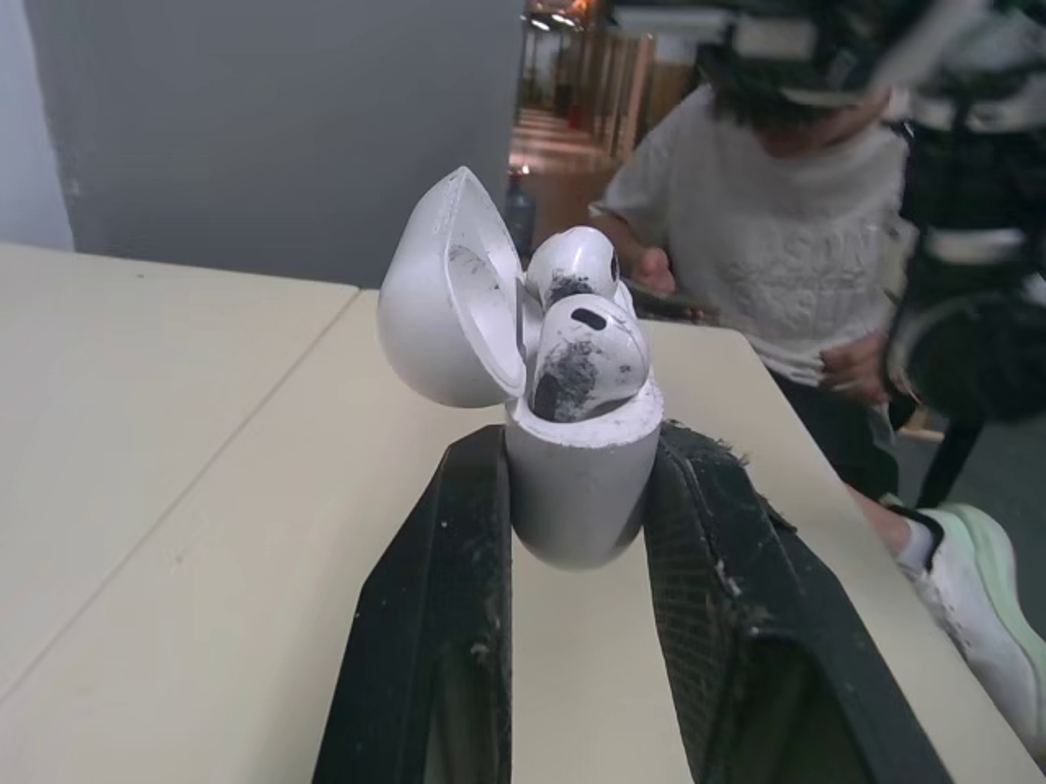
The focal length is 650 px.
Looking at the earbud at pixel (594, 358), how wide is it? I need it in centimetres.

1.3

